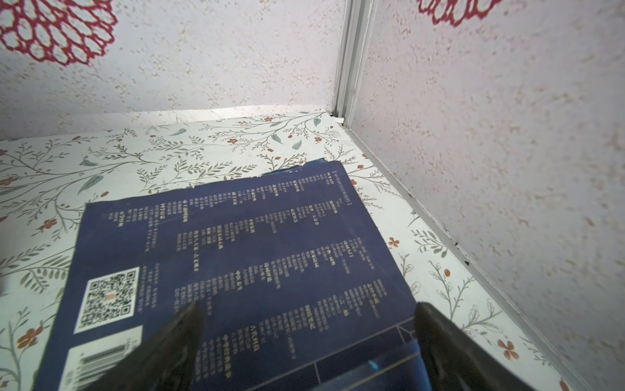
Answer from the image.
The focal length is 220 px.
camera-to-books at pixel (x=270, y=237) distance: 6.2 in.
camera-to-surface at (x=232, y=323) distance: 4.8 in.
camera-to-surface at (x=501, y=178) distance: 9.7 in.
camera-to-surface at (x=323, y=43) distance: 17.1 in.
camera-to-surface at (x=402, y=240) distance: 9.7 in.
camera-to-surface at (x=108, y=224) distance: 5.7 in.
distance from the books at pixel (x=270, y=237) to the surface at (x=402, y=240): 6.3 in.
